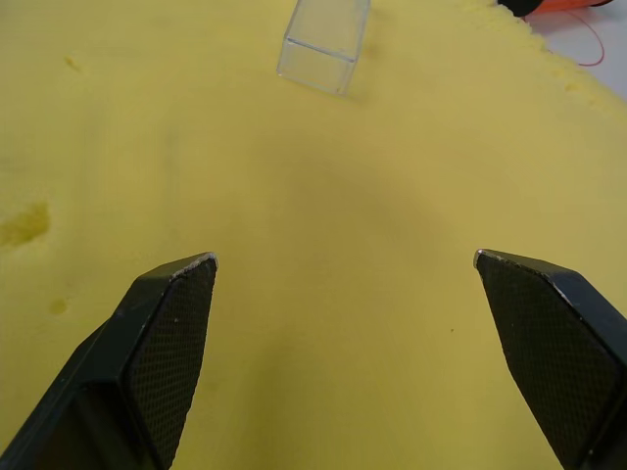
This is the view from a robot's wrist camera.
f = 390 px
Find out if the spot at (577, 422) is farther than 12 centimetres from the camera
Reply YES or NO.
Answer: NO
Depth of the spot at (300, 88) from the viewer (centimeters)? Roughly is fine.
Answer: 20
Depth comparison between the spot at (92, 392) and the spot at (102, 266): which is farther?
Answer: spot at (102, 266)
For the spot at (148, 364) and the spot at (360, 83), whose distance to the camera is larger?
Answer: spot at (360, 83)
